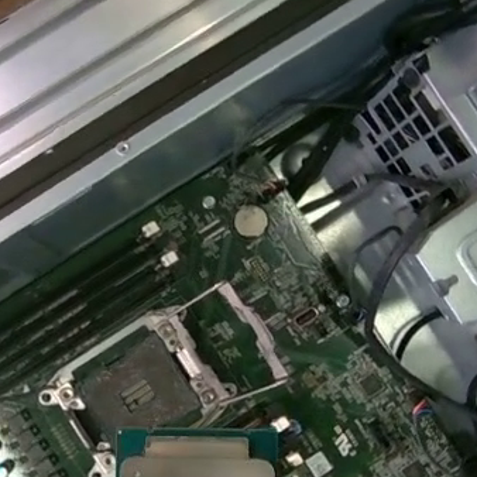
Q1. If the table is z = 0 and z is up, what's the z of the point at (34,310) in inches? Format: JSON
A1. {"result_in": 0.8}

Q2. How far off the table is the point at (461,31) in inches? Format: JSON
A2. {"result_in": 3.8}

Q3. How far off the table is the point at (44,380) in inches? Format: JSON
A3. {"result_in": 0.7}

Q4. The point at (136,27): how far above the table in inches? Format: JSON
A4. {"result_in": 0.0}

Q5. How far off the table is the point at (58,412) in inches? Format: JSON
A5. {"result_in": 0.7}

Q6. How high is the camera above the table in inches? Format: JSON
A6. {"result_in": 14.0}

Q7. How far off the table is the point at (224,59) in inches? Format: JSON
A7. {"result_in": 6.6}

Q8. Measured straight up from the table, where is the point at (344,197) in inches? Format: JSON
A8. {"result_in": 0.0}

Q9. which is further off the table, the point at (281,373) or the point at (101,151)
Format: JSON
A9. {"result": "point at (101,151)"}

